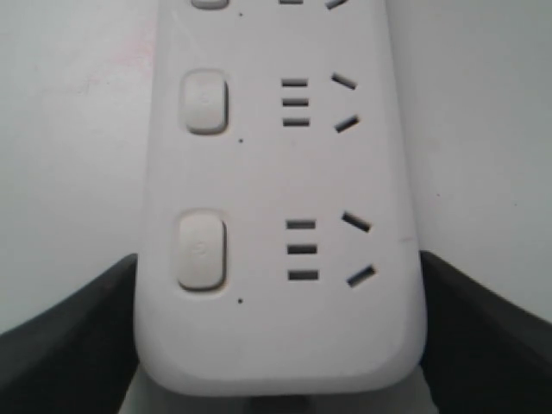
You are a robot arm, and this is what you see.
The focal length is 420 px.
Input: What is the distance between the strip at (276,172) and the point at (24,158), measured point to point, in millimetres?
Output: 86 millimetres.
Input: I'm trying to figure out if the point at (22,143) or the strip at (276,172) is closer to the camera. Which?
Output: The strip at (276,172).
Input: Could you estimate how far the point at (542,302) is from the camera, in millimetres?
Output: 131 millimetres.
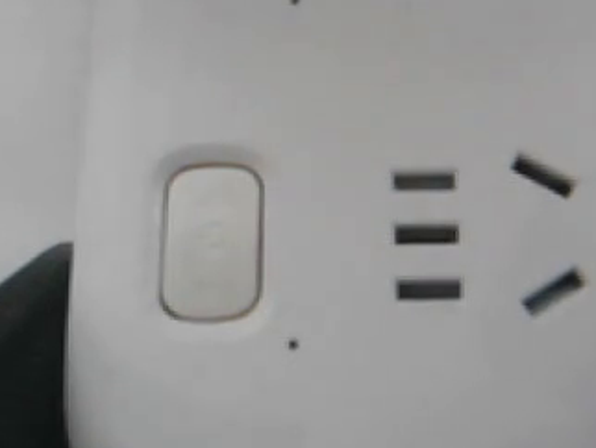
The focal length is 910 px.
Input: What is the distance between the point at (250,376) and the strip at (371,69), measured point to point, in millimetres?
Output: 37 millimetres.
Input: Could you estimate how far the strip at (371,69) is from the camera, in millimetres?
Output: 105 millimetres.
